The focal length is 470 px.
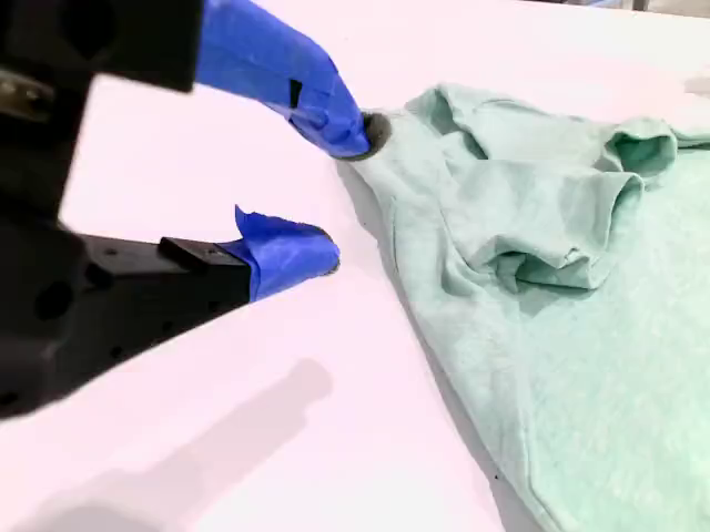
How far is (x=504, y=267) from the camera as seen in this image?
0.140 meters
